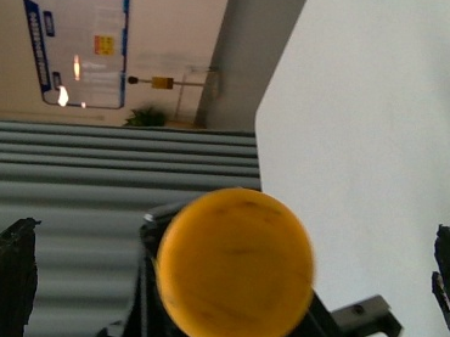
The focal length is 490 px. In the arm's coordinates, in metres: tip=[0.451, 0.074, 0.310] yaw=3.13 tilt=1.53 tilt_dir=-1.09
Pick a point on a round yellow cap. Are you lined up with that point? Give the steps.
Round yellow cap: pixel (236, 269)
Where the gripper would land if it went straight down: right of the image
Gap right in the image: about -0.027 m
Gap up in the image: about 0.001 m
Image right, in the arm's axes = (cos(yaw), sin(yaw)) = (cos(3.13), sin(3.13)) = (-1.000, 0.012)
Image up, in the arm's axes = (-sin(yaw), cos(yaw)) = (-0.012, -1.000)
Move = gap right * image right + gap up * image up = -0.027 * (-1.000, 0.012) + 0.001 * (-0.012, -1.000) = (0.027, -0.001) m
Target = tip + move = (0.451, 0.074) + (0.027, -0.001) = (0.478, 0.073) m
Distance to move = sqrt(0.027^2 + (-0.001)^2) = 0.027 m
Lined up (within 0.02 m)? 0.027 >= 0.02, so no
